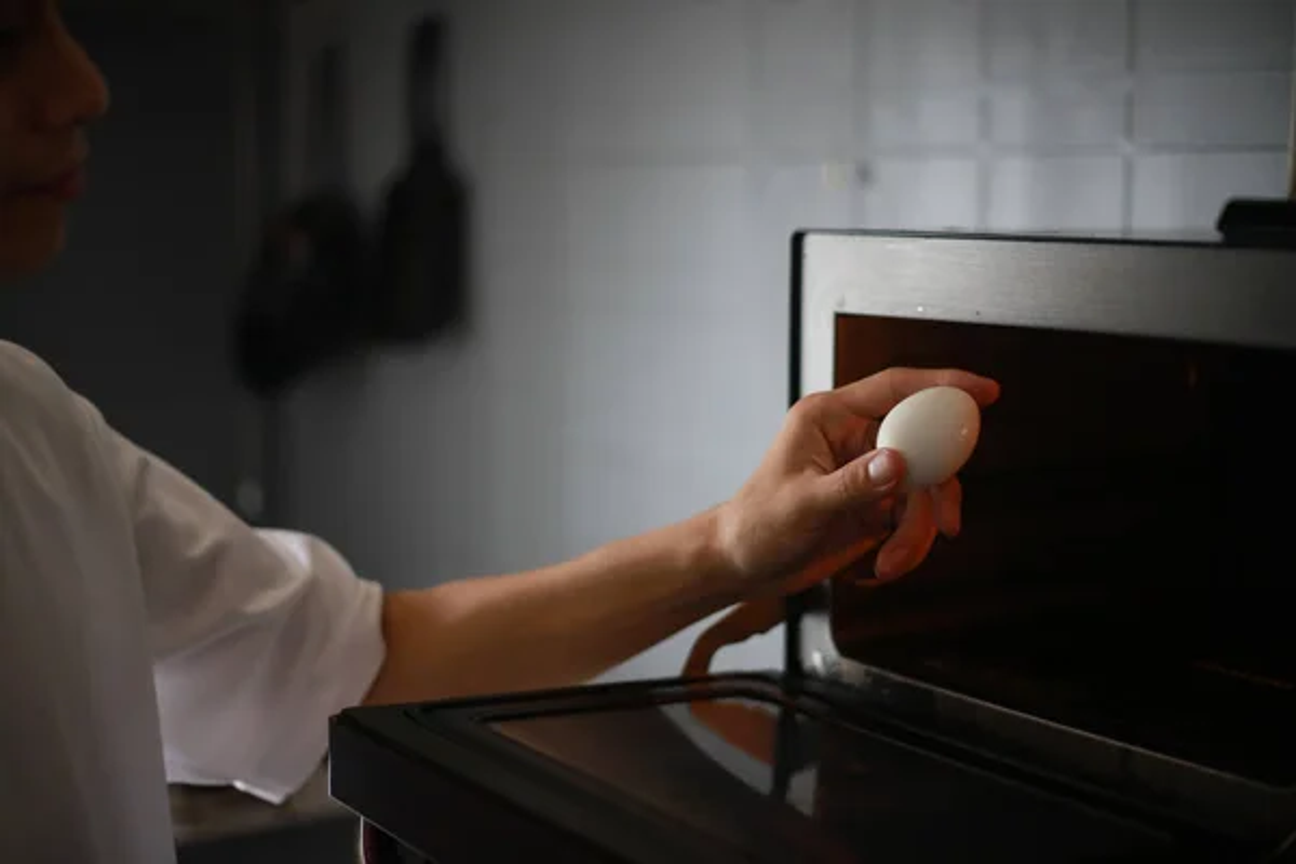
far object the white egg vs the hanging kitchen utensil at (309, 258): the hanging kitchen utensil
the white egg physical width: 0.04 m
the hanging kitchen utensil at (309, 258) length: 0.34 m
